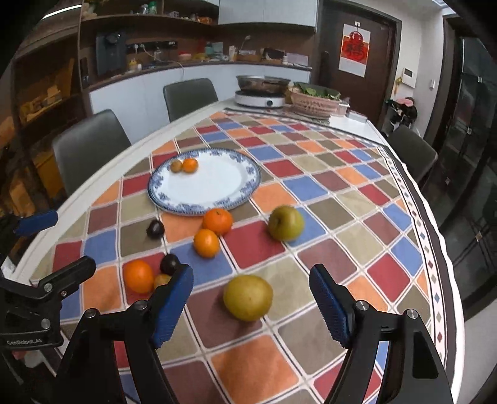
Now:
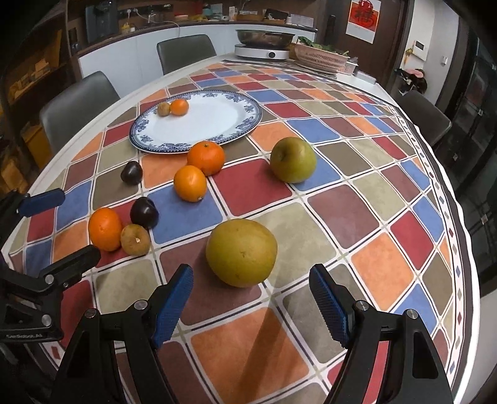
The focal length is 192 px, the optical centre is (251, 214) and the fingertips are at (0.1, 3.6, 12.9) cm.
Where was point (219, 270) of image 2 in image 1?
[233, 309]
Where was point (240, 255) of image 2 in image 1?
[247, 299]
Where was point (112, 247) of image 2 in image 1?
[146, 291]
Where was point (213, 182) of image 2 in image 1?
[223, 241]
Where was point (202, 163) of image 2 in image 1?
[215, 227]
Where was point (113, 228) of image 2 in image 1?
[148, 277]
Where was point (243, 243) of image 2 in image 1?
[249, 291]
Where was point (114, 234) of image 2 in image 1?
[149, 282]
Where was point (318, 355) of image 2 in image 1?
[305, 368]
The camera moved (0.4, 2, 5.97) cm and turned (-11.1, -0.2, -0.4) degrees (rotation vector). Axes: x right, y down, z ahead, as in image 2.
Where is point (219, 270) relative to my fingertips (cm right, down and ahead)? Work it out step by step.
Same point in image 1: (233, 309)
Lens distortion: small
Without the rotation = (233, 309) rotated by (11.1, 0.2, 0.4) degrees = (234, 266)
Parallax in x = 234 - 219 = 15 px
Pixels from centre = 234 - 251 = -17 px
Depth = (focal length * move right - pixels from centre * move ahead) / parallax = (192 * 0.4 - (-17) * 5.97) / 15 = (76.8 - (-101.49)) / 15 = 178.29 / 15 = 11.9 cm
Right of the camera ≈ -2.1 cm
Down from the camera ≈ 3.6 cm
Offset = (right, down, depth) - fingertips = (-2.1, 3.6, 11.9) - (0.1, 3.6, 12.9) = (-2.2, 0.0, -1.0) cm
Would the fingertips close on that exact spot? maybe
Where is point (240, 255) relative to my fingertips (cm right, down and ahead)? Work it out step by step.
Same point in image 1: (247, 299)
Lens distortion: small
Without the rotation = (247, 299) rotated by (11.1, 0.2, 0.4) degrees = (247, 258)
Parallax in x = 247 - 240 = 7 px, too small to triangulate
Depth by eye ≈ 11.2 cm
Right of the camera = (x - centre x) * depth / focal length = (240 - 251) * 11.2 / 192 = -0.6 cm
Down from the camera = (y - centre y) * depth / focal length = (255 - 214) * 11.2 / 192 = 2.4 cm
Offset = (right, down, depth) - fingertips = (-0.6, 2.4, 11.2) - (0.1, 3.6, 12.9) = (-0.7, -1.2, -1.7) cm
Would the fingertips close on that exact spot? maybe
